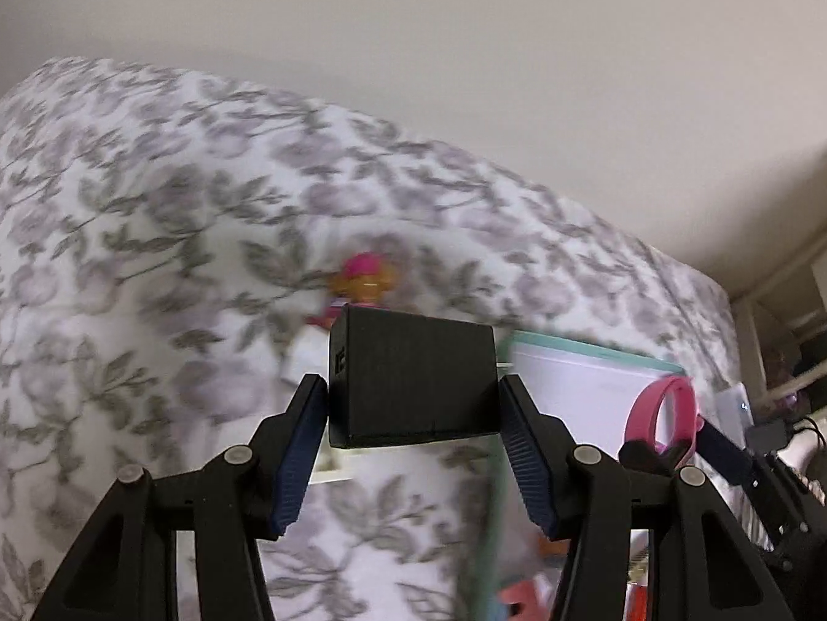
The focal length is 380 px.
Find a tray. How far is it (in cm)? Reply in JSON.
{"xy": [588, 356], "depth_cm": 30.8}
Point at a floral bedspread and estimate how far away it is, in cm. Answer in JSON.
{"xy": [103, 295], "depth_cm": 22.8}
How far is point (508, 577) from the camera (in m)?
0.21
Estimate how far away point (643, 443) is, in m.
0.13
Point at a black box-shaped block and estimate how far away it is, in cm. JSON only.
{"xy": [413, 378], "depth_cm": 10.5}
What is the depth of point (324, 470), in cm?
20.4
